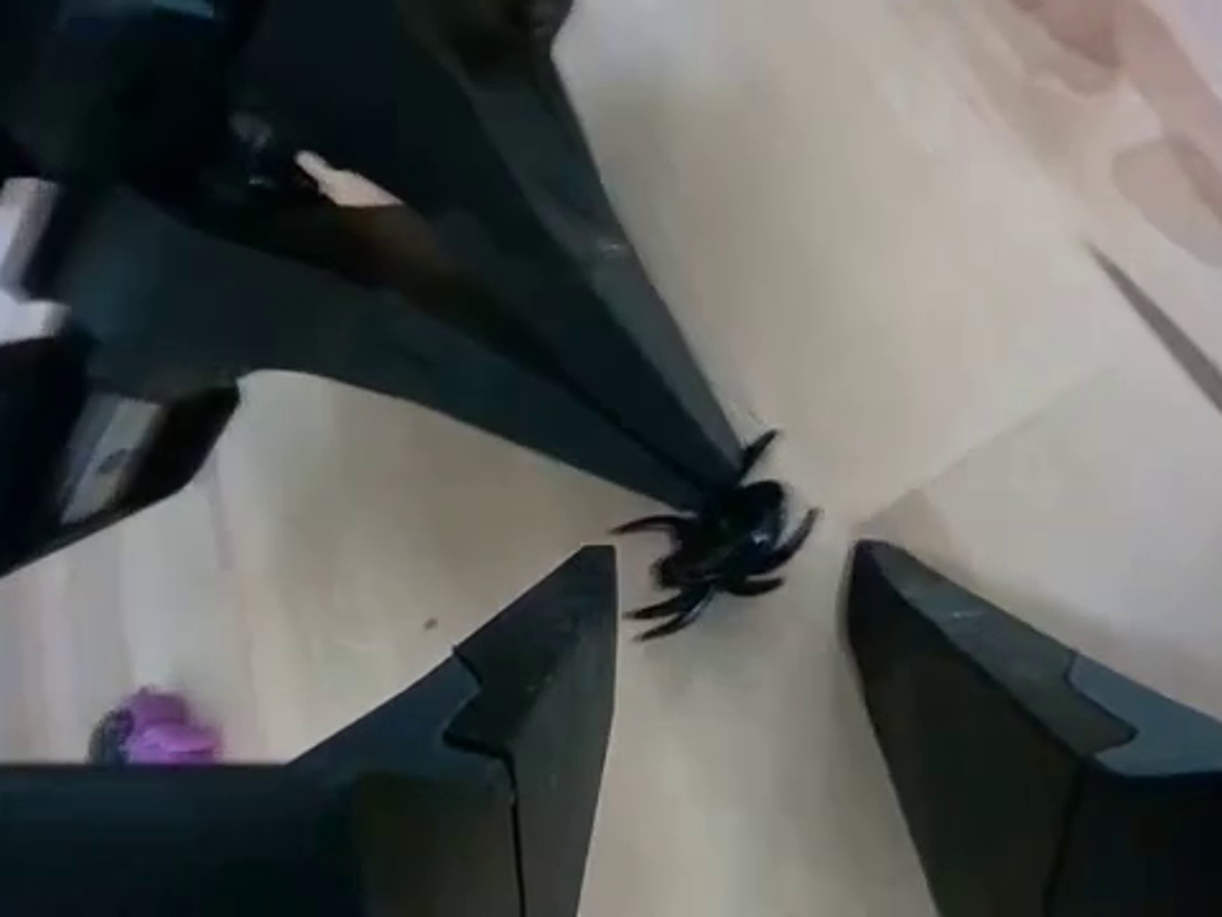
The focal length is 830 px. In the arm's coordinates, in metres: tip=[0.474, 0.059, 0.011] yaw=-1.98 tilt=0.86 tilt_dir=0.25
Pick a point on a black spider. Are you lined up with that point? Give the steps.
Black spider: pixel (721, 541)
Where the gripper would land if it went straight down: (781, 601)
Gap right in the picture: about -0.007 m
Gap up in the picture: about 0.008 m
Picture right, in the arm's axes = (cos(yaw), sin(yaw)) = (cos(-1.98), sin(-1.98)) = (-0.398, -0.917)
Picture up, in the arm's axes = (-sin(yaw), cos(yaw)) = (0.917, -0.398)
Move = gap right * picture right + gap up * picture up = -0.007 * (-0.398, -0.917) + 0.008 * (0.917, -0.398) = (0.010, 0.003) m
Goal = tip + move = (0.474, 0.059) + (0.010, 0.003) = (0.484, 0.062) m
Distance to move = sqrt(0.010^2 + 0.003^2) = 0.010 m
Lined up (within 0.02 m)? 0.010 < 0.02, so yes
